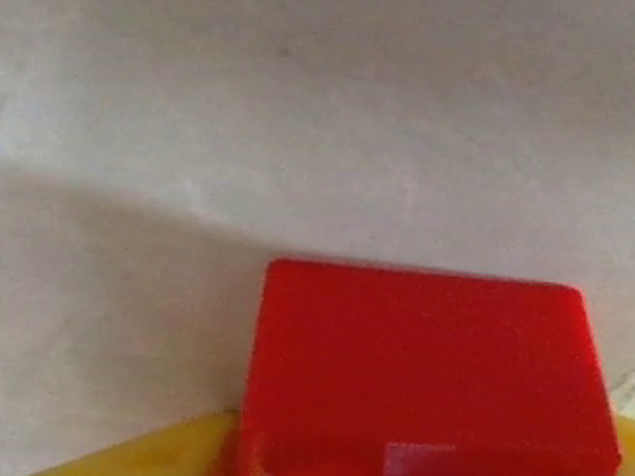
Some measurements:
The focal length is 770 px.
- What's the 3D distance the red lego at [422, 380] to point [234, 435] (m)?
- 0.026 m
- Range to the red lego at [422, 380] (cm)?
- 6.9 cm
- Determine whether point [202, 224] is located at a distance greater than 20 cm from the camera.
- no
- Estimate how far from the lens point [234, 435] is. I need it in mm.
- 85 mm
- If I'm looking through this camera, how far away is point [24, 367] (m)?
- 0.091 m
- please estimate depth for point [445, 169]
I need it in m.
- 0.068 m
